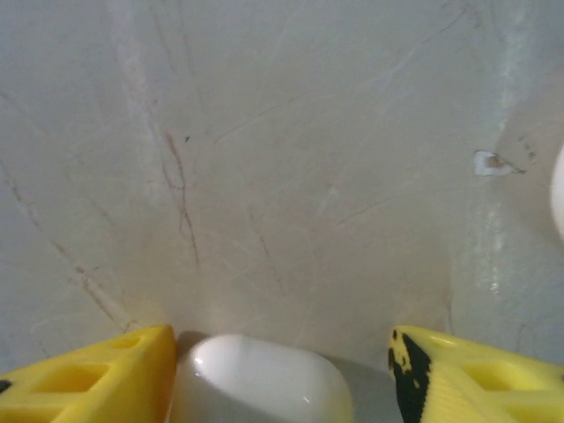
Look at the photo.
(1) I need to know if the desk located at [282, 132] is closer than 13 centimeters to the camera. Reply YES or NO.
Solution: YES
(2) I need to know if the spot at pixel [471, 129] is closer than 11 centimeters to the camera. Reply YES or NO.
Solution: YES
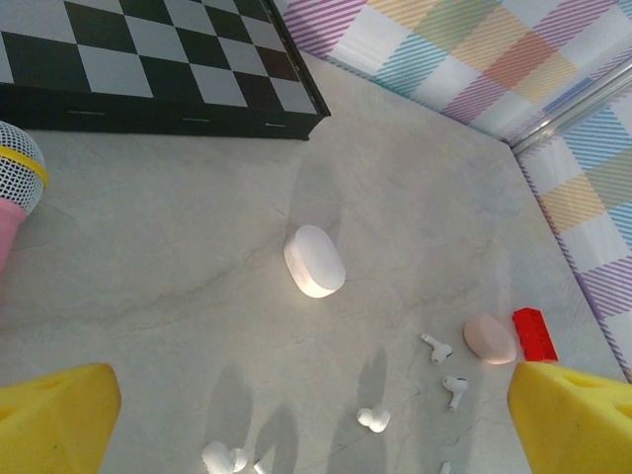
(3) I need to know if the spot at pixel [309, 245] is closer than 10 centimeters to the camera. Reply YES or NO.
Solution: NO
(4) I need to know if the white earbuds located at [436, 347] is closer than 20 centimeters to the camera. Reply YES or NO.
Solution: NO
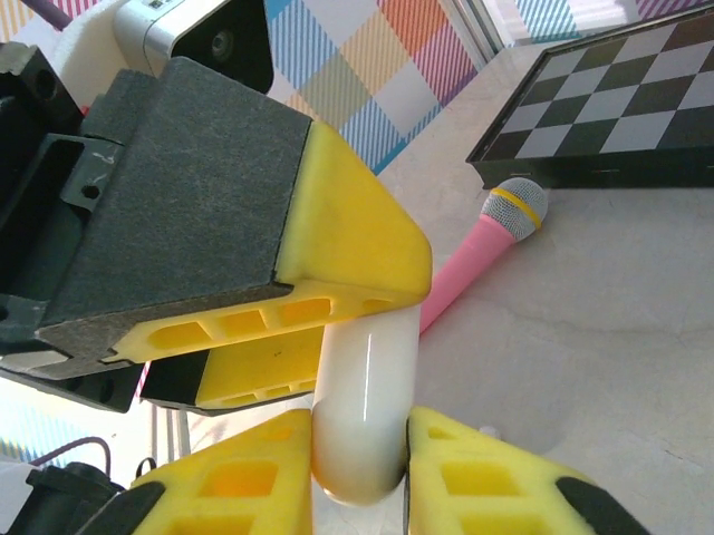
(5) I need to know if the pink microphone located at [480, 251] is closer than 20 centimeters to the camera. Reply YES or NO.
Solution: NO
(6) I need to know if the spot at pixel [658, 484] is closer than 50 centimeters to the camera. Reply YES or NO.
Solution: YES
